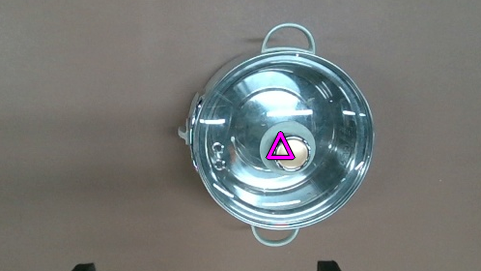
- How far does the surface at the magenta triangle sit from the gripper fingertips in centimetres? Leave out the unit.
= 29.8
